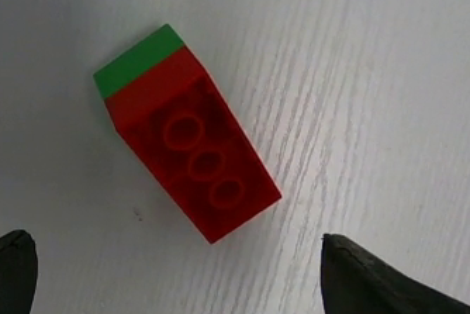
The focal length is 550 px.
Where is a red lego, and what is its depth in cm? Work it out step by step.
Position in the image: (172, 116)
Edge pixels: (146, 164), (228, 109)
Span in pixels = sqrt((228 - 146)**2 + (164 - 109)**2) = 99 px
Real span ~ 3.1 cm
Depth = focal length * real span / span in pixels = 550 * 3.1 / 99 = 17.2 cm
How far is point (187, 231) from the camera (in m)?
0.218
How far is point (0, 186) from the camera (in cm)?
21.2
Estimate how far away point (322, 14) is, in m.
0.205
